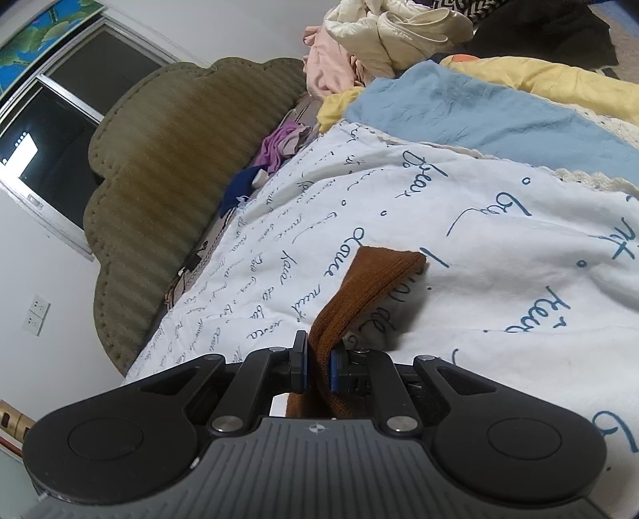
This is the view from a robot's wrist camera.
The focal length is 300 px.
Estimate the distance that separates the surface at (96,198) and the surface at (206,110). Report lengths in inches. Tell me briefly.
The distance of the surface at (96,198) from the surface at (206,110) is about 26.7 in.
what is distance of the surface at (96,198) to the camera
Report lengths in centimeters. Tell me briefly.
Measured from the camera, the surface at (96,198) is 100.7 cm away.
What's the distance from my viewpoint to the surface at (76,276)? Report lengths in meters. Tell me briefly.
The camera is separated from the surface at (76,276) by 0.982 m.
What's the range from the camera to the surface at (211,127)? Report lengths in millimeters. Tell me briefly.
The surface at (211,127) has a depth from the camera of 1288 mm.
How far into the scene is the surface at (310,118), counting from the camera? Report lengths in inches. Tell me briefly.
In this image, the depth of the surface at (310,118) is roughly 36.9 in.
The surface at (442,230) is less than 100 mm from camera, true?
no
